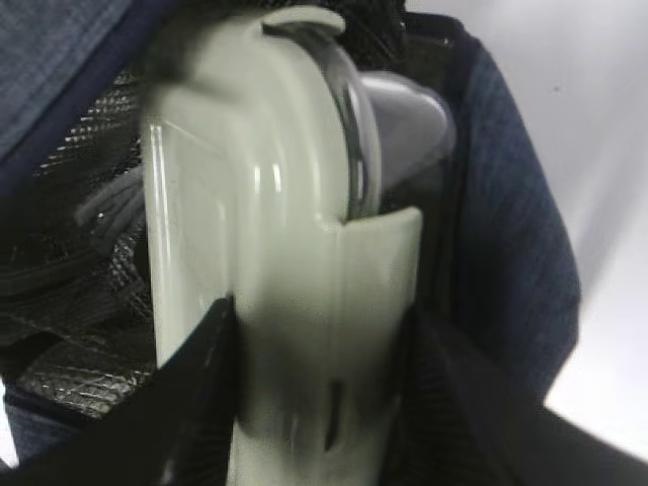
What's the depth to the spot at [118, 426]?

approx. 6.9 cm

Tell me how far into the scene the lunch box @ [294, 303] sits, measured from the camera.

approx. 9.8 cm

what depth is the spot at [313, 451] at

approx. 10.8 cm

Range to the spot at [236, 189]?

approx. 10.4 cm

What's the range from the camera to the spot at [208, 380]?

approx. 8.2 cm

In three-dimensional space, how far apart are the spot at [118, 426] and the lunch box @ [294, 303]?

approx. 3.8 cm

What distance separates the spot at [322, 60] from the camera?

approx. 9.6 cm

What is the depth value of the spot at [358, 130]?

approx. 9.3 cm

